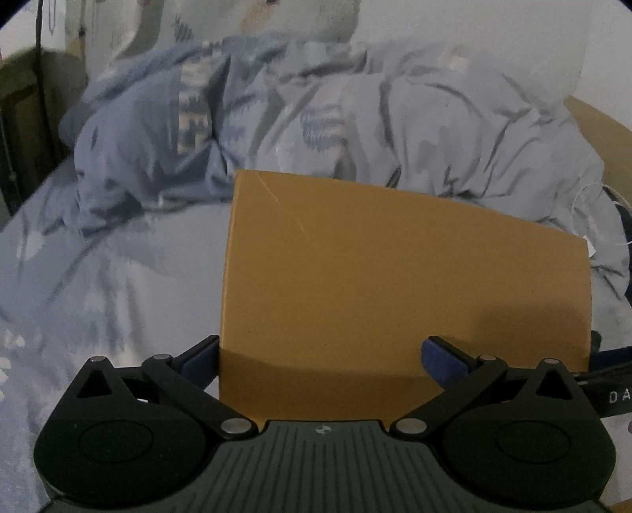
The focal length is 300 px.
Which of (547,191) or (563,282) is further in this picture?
(547,191)

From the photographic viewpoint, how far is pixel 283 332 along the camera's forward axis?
121 mm

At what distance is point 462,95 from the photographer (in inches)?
18.75

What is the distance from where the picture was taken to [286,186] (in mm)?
122

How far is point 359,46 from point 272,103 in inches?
15.66

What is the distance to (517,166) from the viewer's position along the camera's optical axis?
472 millimetres

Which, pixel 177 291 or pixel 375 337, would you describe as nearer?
pixel 375 337

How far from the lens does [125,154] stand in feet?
1.102

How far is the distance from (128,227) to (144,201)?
0.044 m

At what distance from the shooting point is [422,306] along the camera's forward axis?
0.127 metres

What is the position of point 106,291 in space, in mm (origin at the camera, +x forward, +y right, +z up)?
(276, -258, -24)

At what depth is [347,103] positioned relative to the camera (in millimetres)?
422

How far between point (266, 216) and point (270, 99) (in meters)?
0.397

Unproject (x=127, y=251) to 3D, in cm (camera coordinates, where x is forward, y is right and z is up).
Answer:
(32.4, -26.0, 2.5)

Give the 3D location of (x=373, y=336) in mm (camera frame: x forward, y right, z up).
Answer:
(125, 20, -28)

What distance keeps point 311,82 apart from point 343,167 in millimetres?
205

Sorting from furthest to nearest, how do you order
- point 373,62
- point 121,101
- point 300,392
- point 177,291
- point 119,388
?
point 373,62, point 121,101, point 177,291, point 300,392, point 119,388

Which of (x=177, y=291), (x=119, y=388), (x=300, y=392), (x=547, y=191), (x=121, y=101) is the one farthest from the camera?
(x=547, y=191)

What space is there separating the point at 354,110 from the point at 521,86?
48.7 cm

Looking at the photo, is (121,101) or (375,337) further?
(121,101)

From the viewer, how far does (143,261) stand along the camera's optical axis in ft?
1.038

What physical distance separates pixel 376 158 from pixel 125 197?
387mm

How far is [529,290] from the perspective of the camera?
13.2 cm
